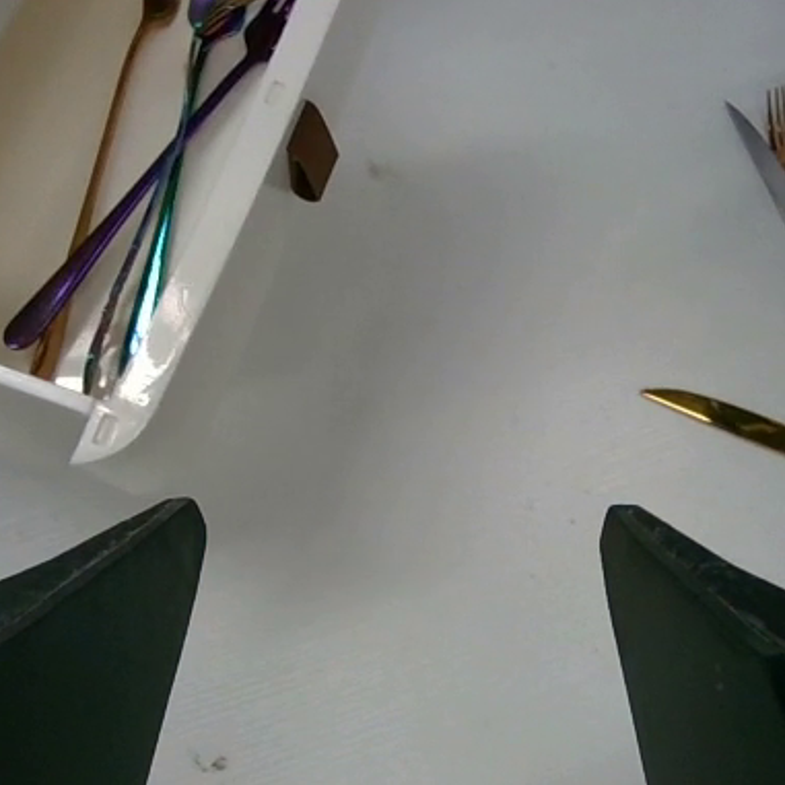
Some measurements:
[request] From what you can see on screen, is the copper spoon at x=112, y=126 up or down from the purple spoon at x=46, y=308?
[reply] Up.
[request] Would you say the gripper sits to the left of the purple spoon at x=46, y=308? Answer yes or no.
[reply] No.
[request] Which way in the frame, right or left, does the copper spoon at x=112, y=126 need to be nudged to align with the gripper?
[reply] Right.
